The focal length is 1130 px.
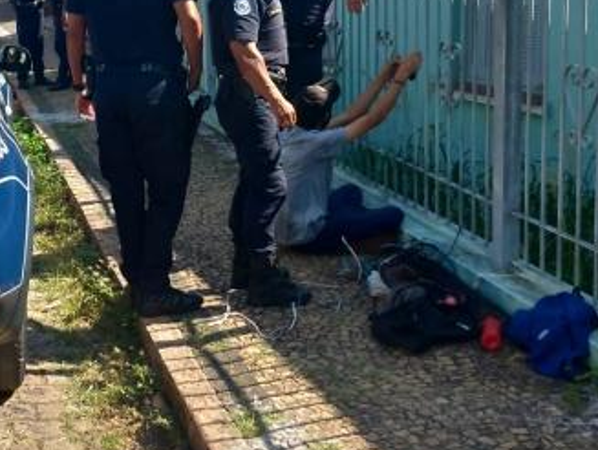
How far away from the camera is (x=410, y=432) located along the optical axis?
400 centimetres

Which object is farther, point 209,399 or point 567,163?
point 567,163

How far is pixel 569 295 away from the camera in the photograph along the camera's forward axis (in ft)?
15.0

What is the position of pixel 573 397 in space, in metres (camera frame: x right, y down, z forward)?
(0.96, 0.61, 4.23)

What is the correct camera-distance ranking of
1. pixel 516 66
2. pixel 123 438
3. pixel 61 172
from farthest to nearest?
pixel 61 172, pixel 516 66, pixel 123 438

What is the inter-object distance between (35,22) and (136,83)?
8.88 meters

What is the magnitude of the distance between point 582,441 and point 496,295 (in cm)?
118

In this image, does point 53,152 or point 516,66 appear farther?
point 53,152

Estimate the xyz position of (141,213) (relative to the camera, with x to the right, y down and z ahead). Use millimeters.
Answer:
(-711, -53, 5067)

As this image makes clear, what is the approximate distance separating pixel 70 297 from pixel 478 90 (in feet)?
7.68

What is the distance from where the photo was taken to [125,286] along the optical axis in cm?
575

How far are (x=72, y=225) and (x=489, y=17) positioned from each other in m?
3.03

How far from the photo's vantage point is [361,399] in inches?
168

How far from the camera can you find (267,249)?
5.15m

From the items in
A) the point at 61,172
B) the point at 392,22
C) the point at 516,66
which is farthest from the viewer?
the point at 61,172

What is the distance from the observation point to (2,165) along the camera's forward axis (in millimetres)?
4092

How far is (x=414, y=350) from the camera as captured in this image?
15.3 feet

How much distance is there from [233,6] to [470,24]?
1.22 metres

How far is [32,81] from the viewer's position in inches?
537

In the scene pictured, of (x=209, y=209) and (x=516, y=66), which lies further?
(x=209, y=209)

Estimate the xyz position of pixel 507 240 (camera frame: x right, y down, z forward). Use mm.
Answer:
(907, 64, 5179)

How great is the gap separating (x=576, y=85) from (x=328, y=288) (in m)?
1.56

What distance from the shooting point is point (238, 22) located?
484cm
